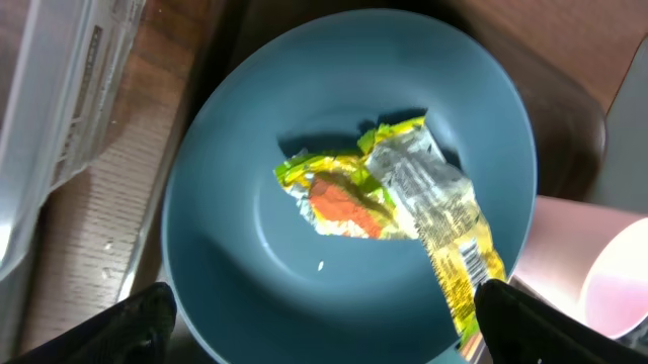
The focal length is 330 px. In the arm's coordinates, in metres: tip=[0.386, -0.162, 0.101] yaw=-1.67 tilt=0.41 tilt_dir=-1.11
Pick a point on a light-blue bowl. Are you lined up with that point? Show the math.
Light-blue bowl: pixel (366, 65)
Going straight down, the gripper lands at: (262, 198)
Error right in the picture ≈ 0.056 m
Error up in the picture ≈ 0.074 m
Picture right, in the arm's axes = (cos(yaw), sin(yaw)) = (cos(-1.67), sin(-1.67)) = (-0.099, -0.995)
Picture up, in the arm's axes = (-sin(yaw), cos(yaw)) = (0.995, -0.099)
Move = error right * picture right + error up * picture up = 0.056 * (-0.099, -0.995) + 0.074 * (0.995, -0.099) = (0.068, -0.063) m
New position = tip + move = (0.386, -0.162) + (0.068, -0.063) = (0.454, -0.225) m
Length of the move = sqrt(0.068^2 + (-0.063)^2) = 0.093 m
Lined up (within 0.02 m)? 0.093 >= 0.02, so no
